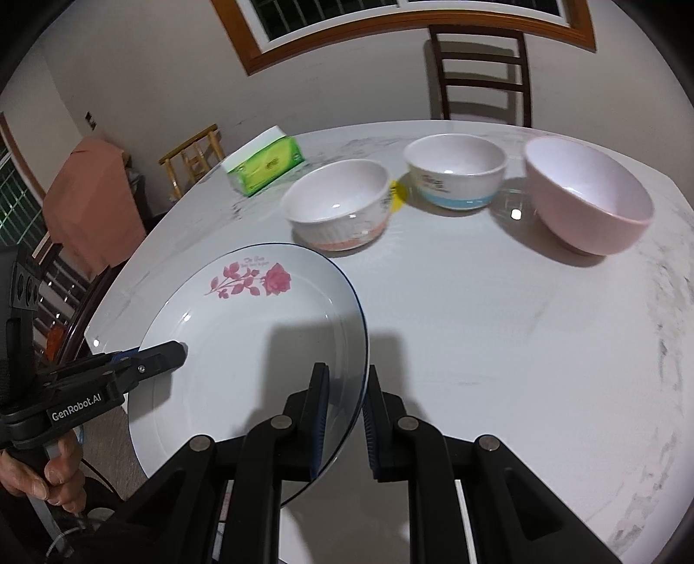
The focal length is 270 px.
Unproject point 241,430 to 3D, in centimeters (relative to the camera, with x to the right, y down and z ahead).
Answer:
(-5.7, 7.3, 13.0)

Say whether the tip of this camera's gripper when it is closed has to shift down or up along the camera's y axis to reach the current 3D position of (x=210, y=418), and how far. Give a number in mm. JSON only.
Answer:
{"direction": "down", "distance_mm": 38}

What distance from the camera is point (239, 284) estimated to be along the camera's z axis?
179mm

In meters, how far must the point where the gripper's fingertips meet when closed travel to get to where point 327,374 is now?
0.023

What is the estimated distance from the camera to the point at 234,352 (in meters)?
0.160

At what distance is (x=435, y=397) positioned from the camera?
0.547ft

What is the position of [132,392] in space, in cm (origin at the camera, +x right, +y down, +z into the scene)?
(-14.3, 6.3, 13.2)

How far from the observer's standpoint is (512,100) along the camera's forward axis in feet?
2.146

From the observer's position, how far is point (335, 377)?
0.125m

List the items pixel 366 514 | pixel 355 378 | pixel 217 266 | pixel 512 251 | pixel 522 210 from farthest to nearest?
pixel 522 210
pixel 512 251
pixel 217 266
pixel 366 514
pixel 355 378

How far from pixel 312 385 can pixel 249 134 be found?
1.504m

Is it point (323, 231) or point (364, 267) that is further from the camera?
point (364, 267)

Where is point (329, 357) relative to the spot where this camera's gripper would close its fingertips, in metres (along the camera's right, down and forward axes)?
(-0.008, -0.007, 0.005)

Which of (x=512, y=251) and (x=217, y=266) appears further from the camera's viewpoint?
(x=512, y=251)

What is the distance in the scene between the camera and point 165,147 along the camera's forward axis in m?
1.355

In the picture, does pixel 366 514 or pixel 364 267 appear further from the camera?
pixel 364 267

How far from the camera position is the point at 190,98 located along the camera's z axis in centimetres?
100.9

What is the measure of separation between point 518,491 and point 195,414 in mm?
174

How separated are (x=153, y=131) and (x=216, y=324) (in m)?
2.038

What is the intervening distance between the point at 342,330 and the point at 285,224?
252mm

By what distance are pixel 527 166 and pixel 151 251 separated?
663 millimetres

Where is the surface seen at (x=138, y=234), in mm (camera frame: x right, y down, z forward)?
(-1626, -519, 1624)

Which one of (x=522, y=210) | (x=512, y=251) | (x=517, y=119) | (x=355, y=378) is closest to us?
(x=355, y=378)

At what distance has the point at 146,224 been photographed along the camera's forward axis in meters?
2.127

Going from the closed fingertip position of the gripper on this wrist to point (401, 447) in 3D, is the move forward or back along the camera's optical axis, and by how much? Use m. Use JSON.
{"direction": "back", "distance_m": 0.060}

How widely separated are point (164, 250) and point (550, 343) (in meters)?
0.610

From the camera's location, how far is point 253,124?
3.669 feet
